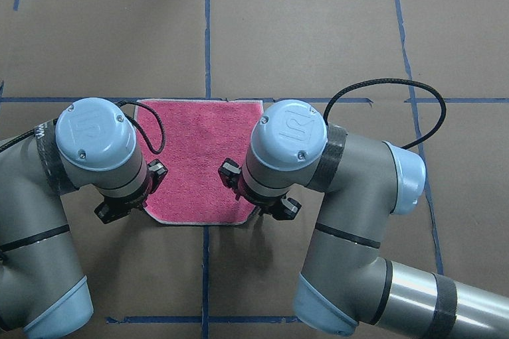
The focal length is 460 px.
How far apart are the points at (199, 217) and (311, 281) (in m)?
0.330
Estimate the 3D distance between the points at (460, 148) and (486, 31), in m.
0.284
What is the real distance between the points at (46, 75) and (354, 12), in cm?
64.2
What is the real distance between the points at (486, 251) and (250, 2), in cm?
65.4
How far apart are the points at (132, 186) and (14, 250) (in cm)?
16.1
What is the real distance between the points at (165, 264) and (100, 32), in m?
0.488
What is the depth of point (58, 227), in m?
0.502
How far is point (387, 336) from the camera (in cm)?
75.0
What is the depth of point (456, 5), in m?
0.981
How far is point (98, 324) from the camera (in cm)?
75.5
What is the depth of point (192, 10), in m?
0.973
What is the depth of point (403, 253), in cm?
79.5
